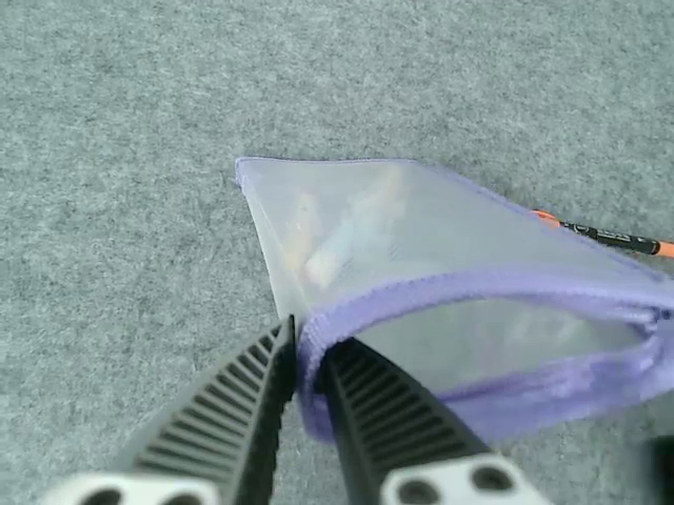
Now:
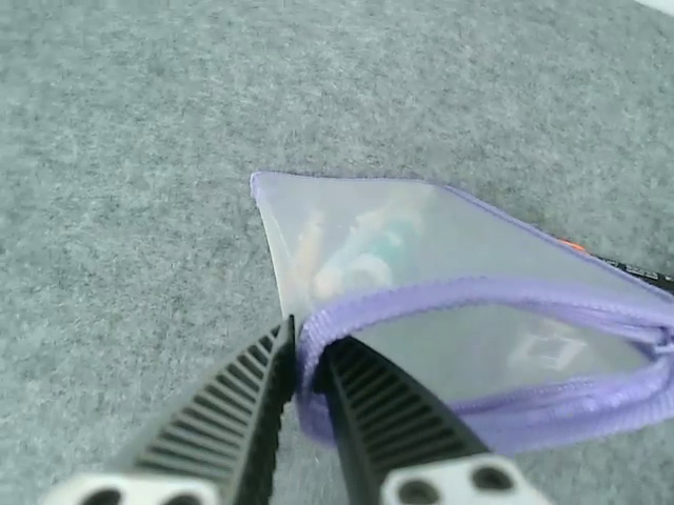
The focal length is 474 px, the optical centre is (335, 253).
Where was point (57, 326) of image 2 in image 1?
[21, 339]
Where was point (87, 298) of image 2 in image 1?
[51, 307]
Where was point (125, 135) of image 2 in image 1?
[76, 136]
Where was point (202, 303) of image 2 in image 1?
[169, 303]
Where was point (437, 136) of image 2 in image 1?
[398, 113]
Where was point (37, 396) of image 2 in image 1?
[7, 411]
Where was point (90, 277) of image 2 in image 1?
[51, 285]
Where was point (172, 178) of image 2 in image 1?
[128, 177]
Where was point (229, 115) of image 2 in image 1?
[182, 108]
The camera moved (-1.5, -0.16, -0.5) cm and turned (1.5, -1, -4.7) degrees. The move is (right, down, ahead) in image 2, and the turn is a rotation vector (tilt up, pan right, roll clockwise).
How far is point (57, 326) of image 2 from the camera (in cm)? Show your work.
Same point in image 1: (21, 339)
Lens distortion: small
With the camera's turn undone = (21, 339) rotated by (-1.5, 1, 4.7) degrees = (25, 325)
Parallax in x = 25 - 57 = -32 px
Pixels from centre = 25 - 335 = -310 px
Depth = (focal length · move right - pixels from centre · move ahead) / parallax = (474 · (-1.5) - (-310) · (-0.5)) / (-32) = (-711 - 155) / (-32) = -866 / (-32) = 27.1 cm
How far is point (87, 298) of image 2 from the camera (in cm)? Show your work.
Same point in image 1: (51, 307)
Lens distortion: small
With the camera's turn undone = (51, 307) rotated by (-1.5, 1, 4.7) degrees = (57, 296)
Parallax in x = 57 - 87 = -30 px
Pixels from centre = 57 - 335 = -278 px
Depth = (focal length · move right - pixels from centre · move ahead) / parallax = (474 · (-1.5) - (-278) · (-0.5)) / (-30) = (-711 - 139) / (-30) = -850 / (-30) = 28.3 cm
